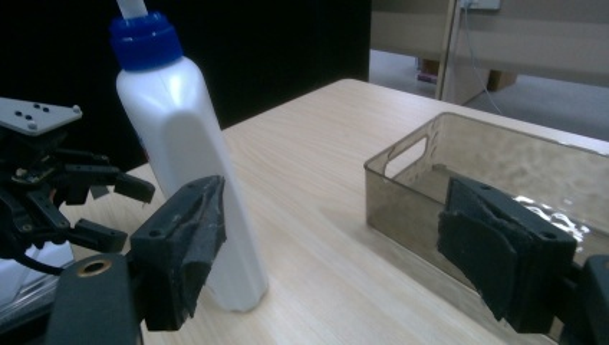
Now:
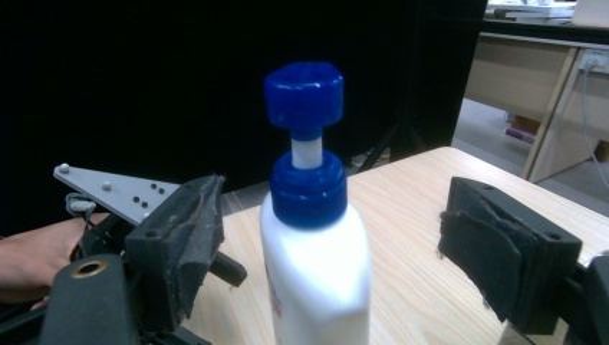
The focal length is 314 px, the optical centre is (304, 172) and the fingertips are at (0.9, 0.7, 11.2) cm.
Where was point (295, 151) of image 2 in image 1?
[121, 6]
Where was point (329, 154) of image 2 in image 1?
[154, 11]
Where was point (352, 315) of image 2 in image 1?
[185, 116]
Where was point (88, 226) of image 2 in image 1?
out of view
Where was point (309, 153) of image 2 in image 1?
[133, 5]
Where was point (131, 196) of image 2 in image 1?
[12, 111]
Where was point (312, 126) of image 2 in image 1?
out of view
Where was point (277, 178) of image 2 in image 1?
[113, 31]
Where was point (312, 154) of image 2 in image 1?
[136, 6]
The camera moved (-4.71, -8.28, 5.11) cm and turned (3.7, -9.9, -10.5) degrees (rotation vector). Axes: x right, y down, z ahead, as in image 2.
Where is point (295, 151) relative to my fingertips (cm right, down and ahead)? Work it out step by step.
In image 1: (121, 6)
Lens distortion: small
Corrected for the turn = (121, 6) rotated by (-3.7, 9.9, 10.5) degrees = (219, 19)
Parallax in y = 19 - 151 = -132 px
Pixels from centre = 19 - 172 = -153 px
Depth = (focal length · move down - pixels from centre · move ahead) / parallax = (314 · (-8.28) - (-153) · 5.11) / (-132) = (-2599.92 - (-781.83)) / (-132) = -1818.09 / (-132) = 13.8 cm
Right of the camera = (x - centre x) · depth / focal length = (295 - 304) · 13.8 / 314 = -0.4 cm
Down from the camera = (y - centre y) · depth / focal length = (151 - 172) · 13.8 / 314 = -0.9 cm
From the fingertips = (right, down, depth) - fingertips = (-0.4, -0.9, 13.8) - (0.9, 0.7, 11.2) = (-1.3, -1.6, 2.6) cm
Between the fingers? no
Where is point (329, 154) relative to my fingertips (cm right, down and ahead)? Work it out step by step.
In image 1: (154, 11)
Lens distortion: small
Corrected for the turn = (154, 11) rotated by (-3.7, 9.9, 10.5) degrees = (246, 26)
Parallax in y = 26 - 154 = -128 px
Pixels from centre = 26 - 172 = -146 px
Depth = (focal length · move down - pixels from centre · move ahead) / parallax = (314 · (-8.28) - (-146) · 5.11) / (-128) = (-2599.92 - (-746.06)) / (-128) = -1853.86 / (-128) = 14.5 cm
Right of the camera = (x - centre x) · depth / focal length = (329 - 304) · 14.5 / 314 = 1.2 cm
Down from the camera = (y - centre y) · depth / focal length = (154 - 172) · 14.5 / 314 = -0.8 cm
From the fingertips = (right, down, depth) - fingertips = (1.2, -0.8, 14.5) - (0.9, 0.7, 11.2) = (0.3, -1.5, 3.3) cm
Between the fingers? no
